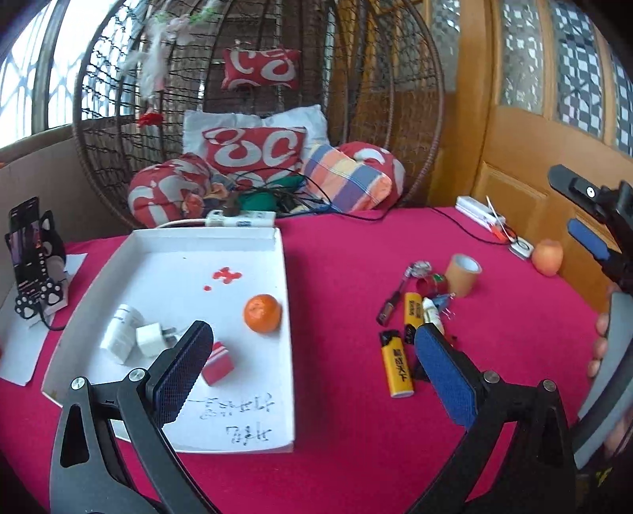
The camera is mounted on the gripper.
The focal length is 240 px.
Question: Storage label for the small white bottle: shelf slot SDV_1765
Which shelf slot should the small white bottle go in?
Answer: The small white bottle should go in shelf slot SDV_1765.

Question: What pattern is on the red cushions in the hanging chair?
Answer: The red cushions have a white swirling pattern.

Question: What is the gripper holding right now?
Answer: Nothing, its jaws are empty.

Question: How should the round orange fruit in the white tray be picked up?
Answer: Gently, without squeezing it hard.

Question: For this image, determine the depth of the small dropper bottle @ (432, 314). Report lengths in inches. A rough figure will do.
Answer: 10 in

